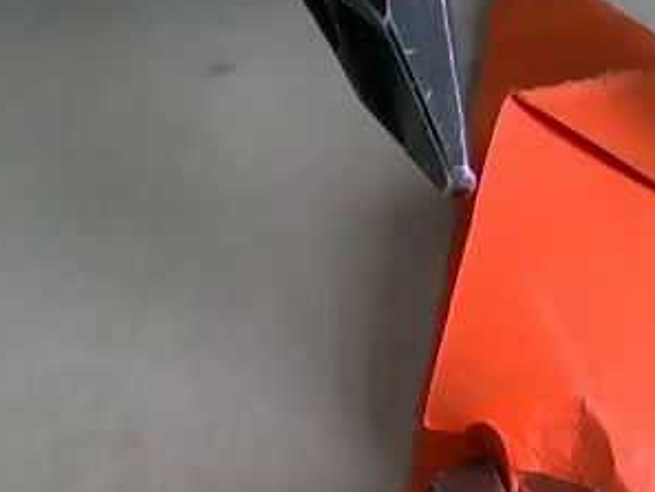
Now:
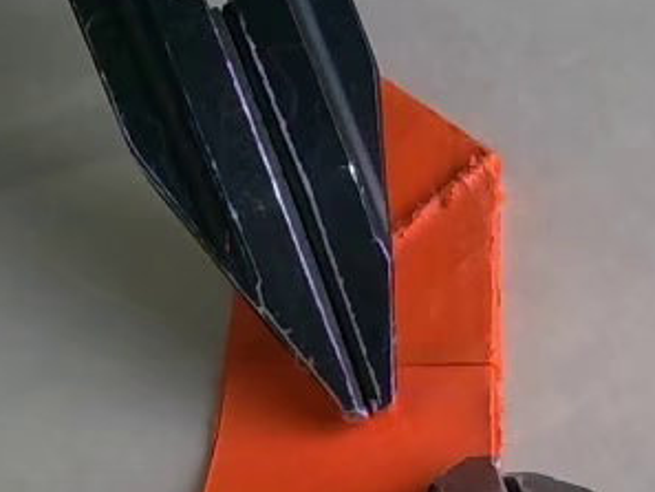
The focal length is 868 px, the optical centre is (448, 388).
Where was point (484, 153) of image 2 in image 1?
out of view
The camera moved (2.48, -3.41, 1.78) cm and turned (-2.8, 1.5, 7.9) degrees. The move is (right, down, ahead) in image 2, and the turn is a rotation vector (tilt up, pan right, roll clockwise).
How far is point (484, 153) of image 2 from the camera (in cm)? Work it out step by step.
In image 1: out of view, so can't triangulate
Estimated depth: about 12.9 cm
